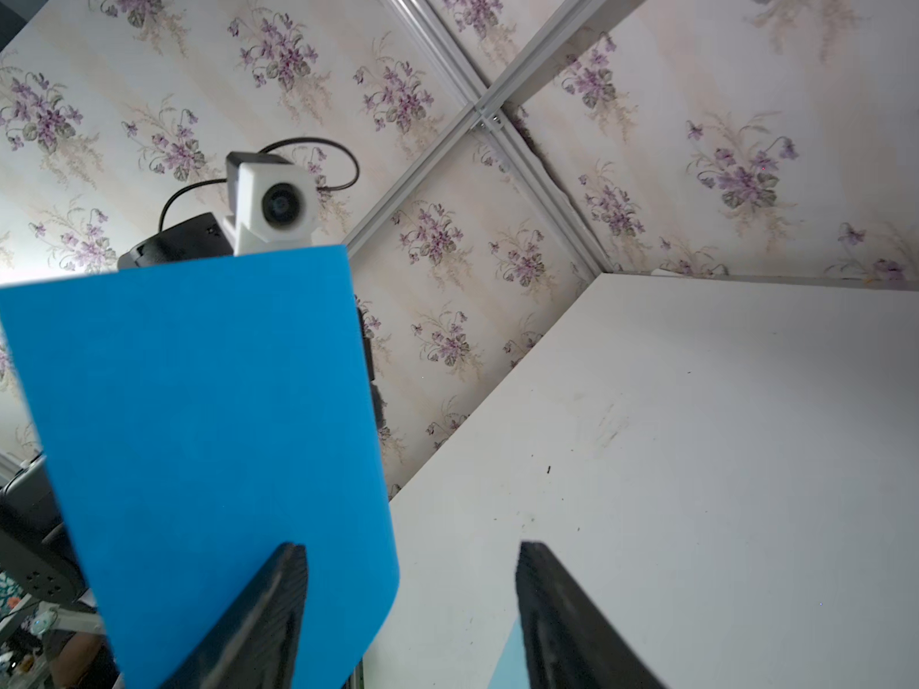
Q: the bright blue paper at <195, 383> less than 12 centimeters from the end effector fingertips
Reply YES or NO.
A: YES
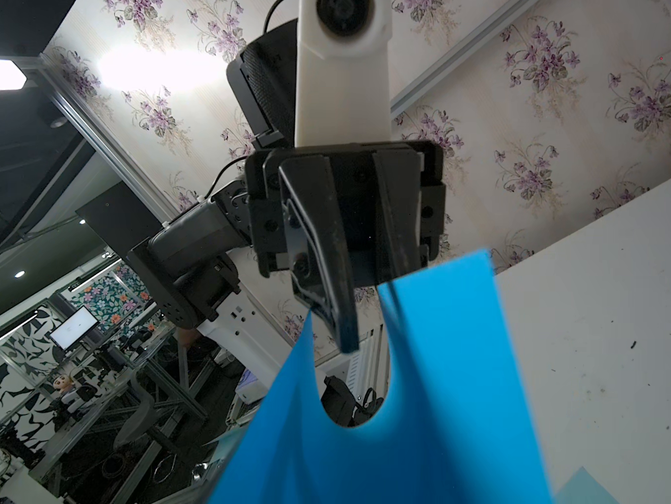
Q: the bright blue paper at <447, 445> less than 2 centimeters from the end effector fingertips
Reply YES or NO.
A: NO
